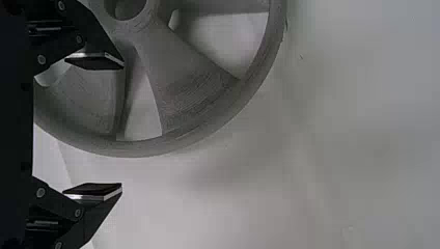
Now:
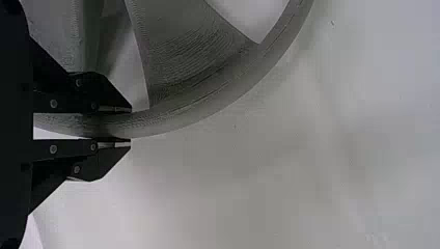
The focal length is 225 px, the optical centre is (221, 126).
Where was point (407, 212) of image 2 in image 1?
[371, 209]
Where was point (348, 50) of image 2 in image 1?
[315, 77]
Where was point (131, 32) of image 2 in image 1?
[144, 77]
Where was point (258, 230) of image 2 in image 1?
[249, 226]
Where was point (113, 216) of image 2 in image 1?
[139, 217]
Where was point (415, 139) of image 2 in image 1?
[376, 148]
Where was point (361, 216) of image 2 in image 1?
[333, 213]
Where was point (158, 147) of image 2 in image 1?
[169, 163]
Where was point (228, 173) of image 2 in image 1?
[223, 182]
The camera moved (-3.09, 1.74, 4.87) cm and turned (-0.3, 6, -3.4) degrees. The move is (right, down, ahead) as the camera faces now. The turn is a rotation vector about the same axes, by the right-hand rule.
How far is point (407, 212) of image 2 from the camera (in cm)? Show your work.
Match in image 1: (371, 209)
Lens distortion: small
With the camera's turn undone = (371, 209) rotated by (0.3, -6, 3.4) degrees = (334, 210)
Parallax in x = 334 - 407 = -73 px
Pixels from centre = 334 - 221 = 113 px
Depth = (focal length * move right - pixels from centre * move ahead) / parallax = (225 * (-3.09) - 113 * 4.87) / (-73) = (-695.25 - 550.31) / (-73) = -1245.56 / (-73) = 17.1 cm
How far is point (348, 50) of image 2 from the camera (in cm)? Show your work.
Match in image 1: (315, 77)
Lens distortion: small
With the camera's turn undone = (315, 77) rotated by (0.3, -6, 3.4) degrees = (291, 82)
Parallax in x = 291 - 348 = -57 px
Pixels from centre = 291 - 221 = 70 px
Depth = (focal length * move right - pixels from centre * move ahead) / parallax = (225 * (-3.09) - 70 * 4.87) / (-57) = (-695.25 - 340.9) / (-57) = -1036.15 / (-57) = 18.2 cm
